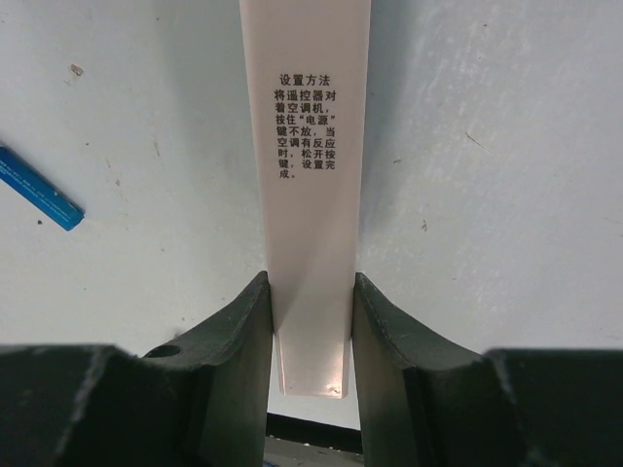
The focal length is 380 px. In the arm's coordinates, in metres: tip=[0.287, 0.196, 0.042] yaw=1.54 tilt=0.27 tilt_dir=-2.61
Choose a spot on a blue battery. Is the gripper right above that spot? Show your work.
Blue battery: pixel (18, 174)
Where the gripper would land: (312, 279)
Gap right in the picture ≈ -0.130 m
Gap up in the picture ≈ 0.028 m
Picture right, in the arm's axes = (cos(yaw), sin(yaw)) = (cos(1.54), sin(1.54)) = (0.031, 1.000)
Picture up, in the arm's axes = (-sin(yaw), cos(yaw)) = (-1.000, 0.031)
Move = gap right · picture right + gap up · picture up = -0.130 · (0.031, 1.000) + 0.028 · (-1.000, 0.031) = (-0.032, -0.129) m
Goal = tip + move = (0.287, 0.196) + (-0.032, -0.129) = (0.255, 0.067) m
Distance to move = √((-0.032)² + (-0.129)²) = 0.133 m
Lined up (within 0.02 m)? 0.133 ≥ 0.02, so no
